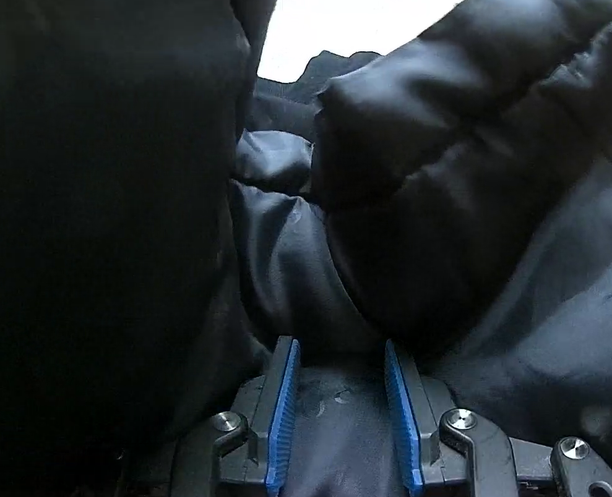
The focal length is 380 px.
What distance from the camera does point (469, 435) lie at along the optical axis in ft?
0.23

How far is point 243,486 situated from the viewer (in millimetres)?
66

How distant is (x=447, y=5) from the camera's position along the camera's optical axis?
10.42 inches

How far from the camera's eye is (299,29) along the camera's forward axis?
1.114 ft

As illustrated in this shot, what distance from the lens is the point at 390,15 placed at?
0.29 m

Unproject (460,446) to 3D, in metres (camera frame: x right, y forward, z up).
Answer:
(0.034, 0.071, -0.044)

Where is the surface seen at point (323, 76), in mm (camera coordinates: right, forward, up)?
(10, 226, 110)

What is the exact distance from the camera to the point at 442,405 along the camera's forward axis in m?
0.08

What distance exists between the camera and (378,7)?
309 millimetres

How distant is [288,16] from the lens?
37.5 cm

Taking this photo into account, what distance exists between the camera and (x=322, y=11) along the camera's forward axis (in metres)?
0.35
